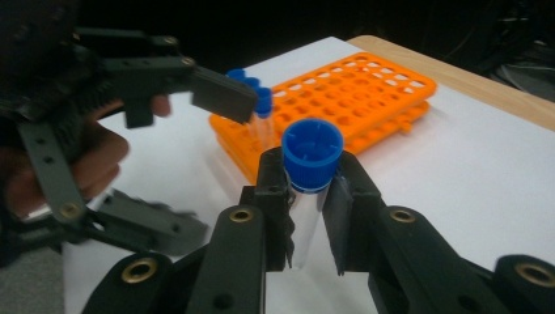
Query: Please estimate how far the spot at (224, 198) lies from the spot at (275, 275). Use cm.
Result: About 9.8 cm.
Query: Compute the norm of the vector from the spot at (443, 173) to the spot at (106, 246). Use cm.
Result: About 33.8 cm.
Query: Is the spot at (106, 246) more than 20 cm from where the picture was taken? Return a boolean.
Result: True
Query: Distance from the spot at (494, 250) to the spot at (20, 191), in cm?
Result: About 31.7 cm.
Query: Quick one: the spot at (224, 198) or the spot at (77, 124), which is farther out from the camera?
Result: The spot at (224, 198).
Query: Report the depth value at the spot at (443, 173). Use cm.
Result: About 28.9 cm.
